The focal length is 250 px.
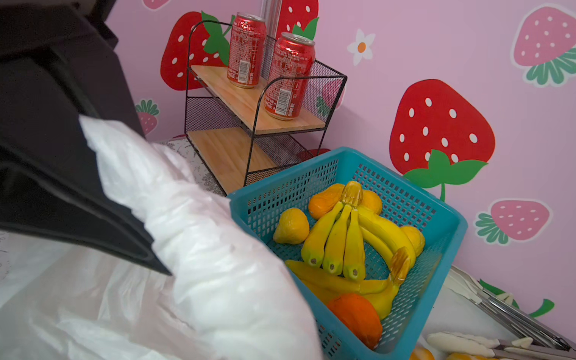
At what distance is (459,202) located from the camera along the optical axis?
0.472 meters

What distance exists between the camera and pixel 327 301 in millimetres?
345

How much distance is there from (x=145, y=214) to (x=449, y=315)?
0.495 m

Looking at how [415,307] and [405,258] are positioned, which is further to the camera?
[405,258]

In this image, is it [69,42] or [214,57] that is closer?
[69,42]

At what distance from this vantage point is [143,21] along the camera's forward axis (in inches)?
19.88

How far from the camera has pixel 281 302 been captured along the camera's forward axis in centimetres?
5.7

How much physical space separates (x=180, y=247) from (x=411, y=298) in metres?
0.342

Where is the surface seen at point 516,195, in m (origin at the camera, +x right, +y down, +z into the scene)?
(0.357, 0.023, 0.415)

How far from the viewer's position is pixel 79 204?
7.2cm

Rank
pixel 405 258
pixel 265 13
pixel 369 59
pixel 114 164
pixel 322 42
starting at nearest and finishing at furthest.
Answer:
1. pixel 114 164
2. pixel 405 258
3. pixel 369 59
4. pixel 322 42
5. pixel 265 13

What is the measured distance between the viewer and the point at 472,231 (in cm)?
46.5

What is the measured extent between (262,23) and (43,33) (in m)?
0.468

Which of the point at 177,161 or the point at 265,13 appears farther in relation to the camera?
the point at 265,13

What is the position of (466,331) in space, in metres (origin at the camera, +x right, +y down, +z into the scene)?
(0.272, 0.217, 0.400)

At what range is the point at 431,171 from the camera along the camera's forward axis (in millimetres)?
495

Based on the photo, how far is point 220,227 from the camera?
68 millimetres

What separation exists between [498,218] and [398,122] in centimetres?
22.7

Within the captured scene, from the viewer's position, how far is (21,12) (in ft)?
0.205

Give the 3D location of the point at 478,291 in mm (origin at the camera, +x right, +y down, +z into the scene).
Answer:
(319, 175, 440)

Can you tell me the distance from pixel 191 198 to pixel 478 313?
1.760 feet

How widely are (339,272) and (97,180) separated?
0.335 m

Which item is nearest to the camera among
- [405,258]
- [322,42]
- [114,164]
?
[114,164]
